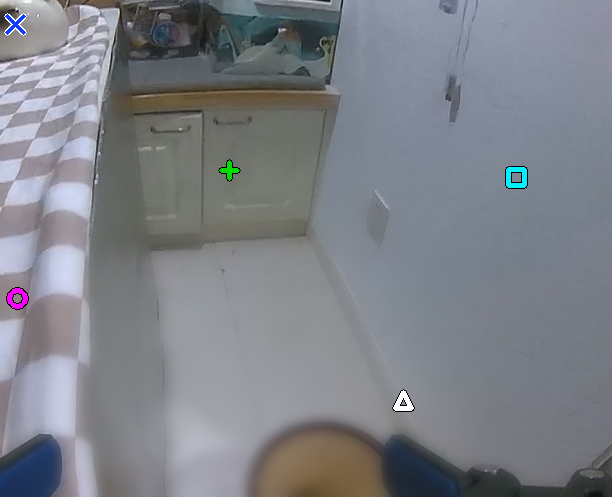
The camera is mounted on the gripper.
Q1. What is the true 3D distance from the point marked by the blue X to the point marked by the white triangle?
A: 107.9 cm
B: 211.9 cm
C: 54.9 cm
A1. A

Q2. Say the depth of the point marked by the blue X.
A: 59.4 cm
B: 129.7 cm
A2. A

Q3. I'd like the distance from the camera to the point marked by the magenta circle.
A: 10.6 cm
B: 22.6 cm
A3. B

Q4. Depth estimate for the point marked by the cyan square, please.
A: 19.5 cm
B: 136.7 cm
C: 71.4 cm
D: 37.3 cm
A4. C

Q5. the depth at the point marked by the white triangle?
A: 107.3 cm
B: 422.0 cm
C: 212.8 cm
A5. A

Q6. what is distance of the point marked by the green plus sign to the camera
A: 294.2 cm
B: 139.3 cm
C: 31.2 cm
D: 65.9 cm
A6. B

